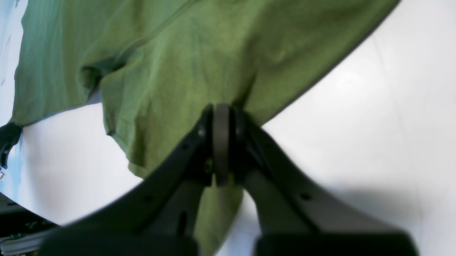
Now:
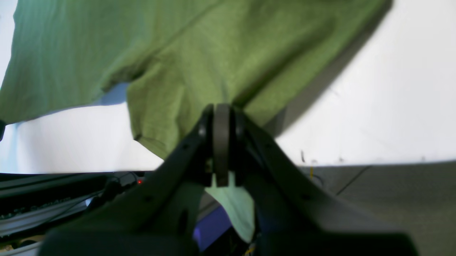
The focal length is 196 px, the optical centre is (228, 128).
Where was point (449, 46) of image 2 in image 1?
out of view
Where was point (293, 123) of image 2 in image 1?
hidden
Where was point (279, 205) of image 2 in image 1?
on the gripper
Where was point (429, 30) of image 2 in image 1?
out of view
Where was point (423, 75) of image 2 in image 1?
out of view
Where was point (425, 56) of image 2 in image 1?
out of view
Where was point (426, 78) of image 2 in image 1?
out of view
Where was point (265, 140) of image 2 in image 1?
on the gripper
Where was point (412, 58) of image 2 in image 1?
out of view
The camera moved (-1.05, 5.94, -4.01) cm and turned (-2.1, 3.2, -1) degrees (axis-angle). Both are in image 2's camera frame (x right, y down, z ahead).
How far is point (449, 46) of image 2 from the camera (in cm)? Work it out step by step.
Match in image 1: out of view, so can't triangulate
Depth by eye ≈ 10.3 cm
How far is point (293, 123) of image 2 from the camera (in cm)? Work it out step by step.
Match in image 1: hidden, so can't triangulate
Depth by eye ≈ 14.3 cm
